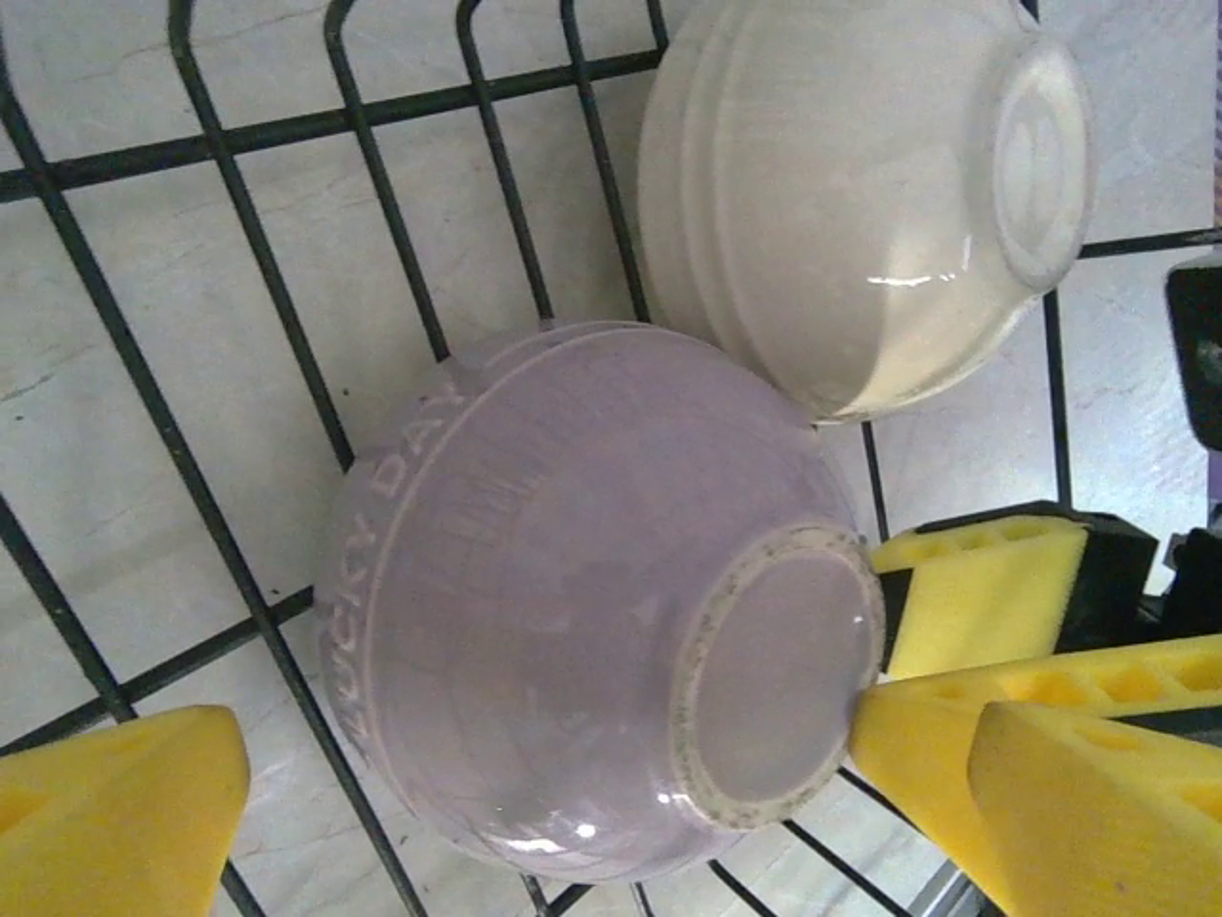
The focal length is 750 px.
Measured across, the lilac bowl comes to 10 centimetres.
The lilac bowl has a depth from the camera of 11 centimetres.
